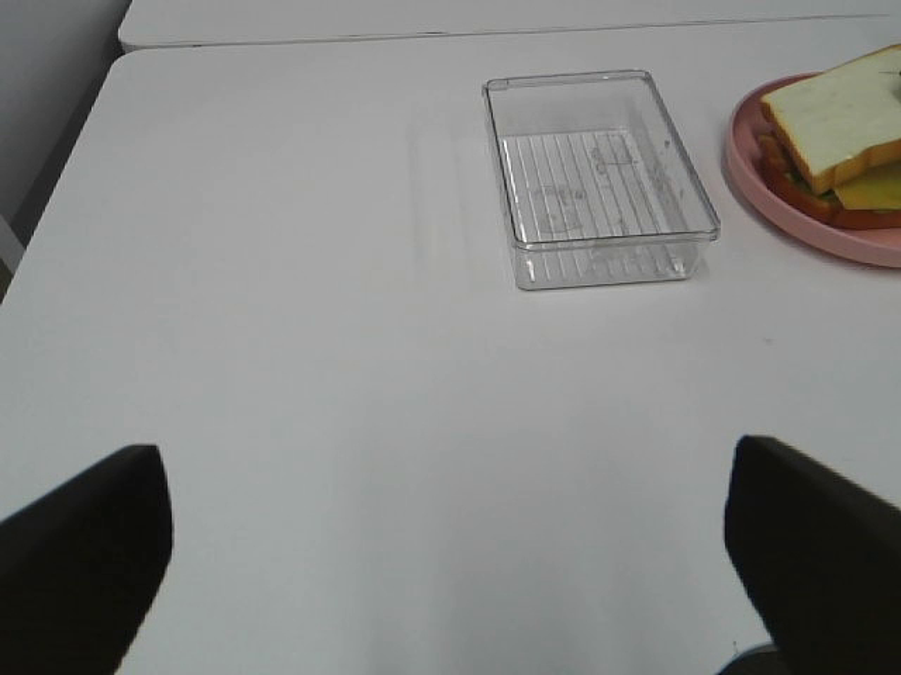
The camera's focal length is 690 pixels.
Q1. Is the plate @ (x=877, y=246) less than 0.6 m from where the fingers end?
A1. yes

